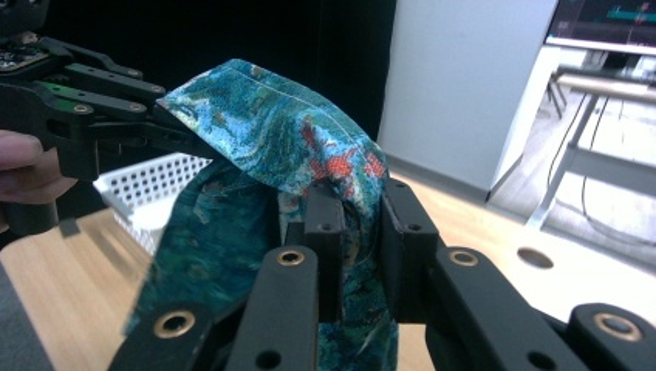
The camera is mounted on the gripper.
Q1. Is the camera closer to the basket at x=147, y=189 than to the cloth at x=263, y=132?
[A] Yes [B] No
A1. B

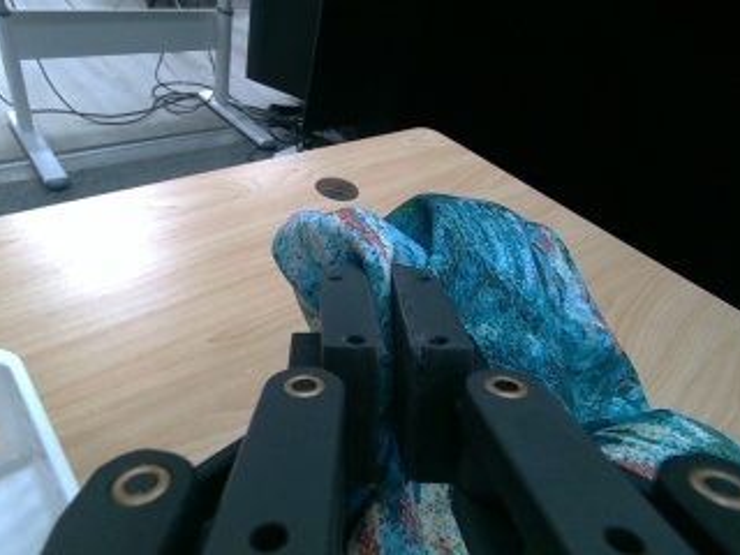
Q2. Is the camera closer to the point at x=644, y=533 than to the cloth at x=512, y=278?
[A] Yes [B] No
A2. A

